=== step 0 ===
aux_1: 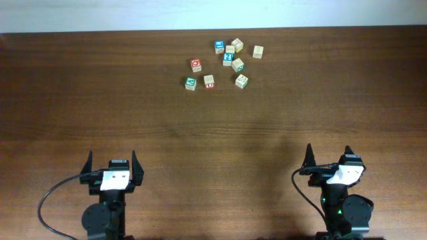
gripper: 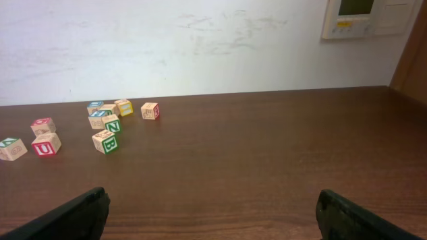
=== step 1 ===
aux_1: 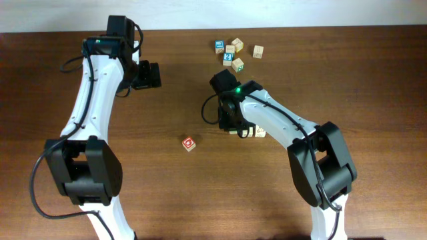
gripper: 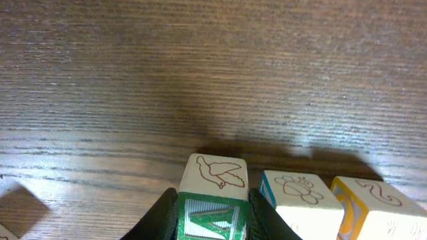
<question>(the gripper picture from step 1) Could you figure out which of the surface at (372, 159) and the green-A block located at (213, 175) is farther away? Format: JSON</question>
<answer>{"estimate": "surface at (372, 159)"}</answer>
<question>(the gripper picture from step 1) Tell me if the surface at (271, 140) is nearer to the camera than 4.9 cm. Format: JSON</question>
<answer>{"estimate": false}</answer>
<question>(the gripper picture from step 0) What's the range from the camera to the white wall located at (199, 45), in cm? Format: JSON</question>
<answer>{"estimate_cm": 56.6}</answer>
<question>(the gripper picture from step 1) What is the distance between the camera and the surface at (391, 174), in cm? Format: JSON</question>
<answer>{"estimate_cm": 12.4}</answer>
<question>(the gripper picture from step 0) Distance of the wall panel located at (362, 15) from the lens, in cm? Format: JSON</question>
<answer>{"estimate_cm": 54.8}</answer>
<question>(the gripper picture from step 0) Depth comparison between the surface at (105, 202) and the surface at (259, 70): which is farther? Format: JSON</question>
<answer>{"estimate": "surface at (259, 70)"}</answer>
